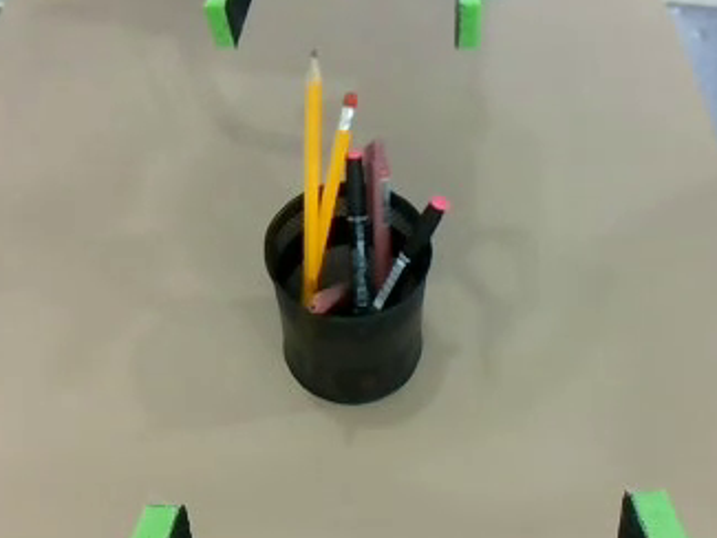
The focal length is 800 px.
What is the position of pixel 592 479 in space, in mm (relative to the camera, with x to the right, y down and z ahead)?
(130, 117, 423)

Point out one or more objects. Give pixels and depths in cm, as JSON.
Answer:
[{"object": "pens", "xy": [358, 232], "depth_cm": 41.2}, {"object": "holder", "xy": [354, 320], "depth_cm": 38.0}]

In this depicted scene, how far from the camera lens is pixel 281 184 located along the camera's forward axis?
543 millimetres

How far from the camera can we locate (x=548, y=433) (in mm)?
440

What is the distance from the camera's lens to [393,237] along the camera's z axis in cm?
42.3

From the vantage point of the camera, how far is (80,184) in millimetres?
547

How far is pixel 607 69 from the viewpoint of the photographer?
60.8 cm

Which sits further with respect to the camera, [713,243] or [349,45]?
[349,45]

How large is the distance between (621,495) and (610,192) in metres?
0.217

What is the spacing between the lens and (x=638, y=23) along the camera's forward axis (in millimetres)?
642

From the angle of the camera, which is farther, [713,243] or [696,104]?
[696,104]

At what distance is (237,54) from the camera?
618 mm

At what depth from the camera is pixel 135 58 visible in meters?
0.620

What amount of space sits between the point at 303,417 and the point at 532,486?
13.4 centimetres

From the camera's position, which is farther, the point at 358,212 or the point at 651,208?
the point at 651,208

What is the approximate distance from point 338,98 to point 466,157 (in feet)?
0.357

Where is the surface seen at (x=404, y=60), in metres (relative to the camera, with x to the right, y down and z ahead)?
(0.035, -0.163, 0.611)

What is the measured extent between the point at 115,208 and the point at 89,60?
16.5 centimetres
